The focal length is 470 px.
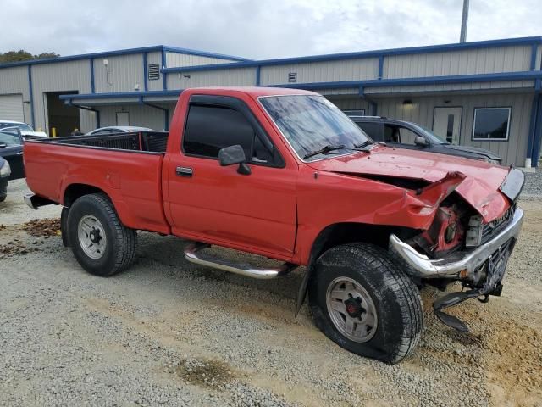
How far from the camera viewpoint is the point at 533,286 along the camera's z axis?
510 cm

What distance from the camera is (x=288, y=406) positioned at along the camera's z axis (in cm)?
304

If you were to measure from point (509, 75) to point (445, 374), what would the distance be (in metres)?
14.6

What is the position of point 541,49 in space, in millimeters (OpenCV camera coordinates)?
(9469, -5379, 16344)

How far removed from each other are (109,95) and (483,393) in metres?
27.1

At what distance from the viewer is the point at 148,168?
4.63m

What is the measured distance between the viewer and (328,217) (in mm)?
3605

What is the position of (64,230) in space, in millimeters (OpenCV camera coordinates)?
(-2544, 329, 5762)

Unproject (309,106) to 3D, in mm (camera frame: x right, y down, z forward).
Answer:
(377, -948, 4566)

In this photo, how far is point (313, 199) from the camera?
12.0 ft

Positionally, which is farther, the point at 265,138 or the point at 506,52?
the point at 506,52

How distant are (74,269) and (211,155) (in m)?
2.56

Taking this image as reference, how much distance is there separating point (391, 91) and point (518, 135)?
191 inches

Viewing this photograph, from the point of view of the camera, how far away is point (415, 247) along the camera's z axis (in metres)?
3.42

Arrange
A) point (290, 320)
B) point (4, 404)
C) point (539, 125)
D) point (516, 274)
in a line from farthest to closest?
1. point (539, 125)
2. point (516, 274)
3. point (290, 320)
4. point (4, 404)

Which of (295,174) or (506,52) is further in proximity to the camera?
(506,52)

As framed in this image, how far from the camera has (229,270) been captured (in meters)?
4.12

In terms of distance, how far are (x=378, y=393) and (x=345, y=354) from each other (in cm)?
51

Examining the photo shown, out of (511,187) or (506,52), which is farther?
(506,52)

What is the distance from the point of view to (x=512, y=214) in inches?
169

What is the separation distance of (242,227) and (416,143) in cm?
544

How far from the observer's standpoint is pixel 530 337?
3.94 metres

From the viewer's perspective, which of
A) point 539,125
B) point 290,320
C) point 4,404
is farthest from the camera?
point 539,125
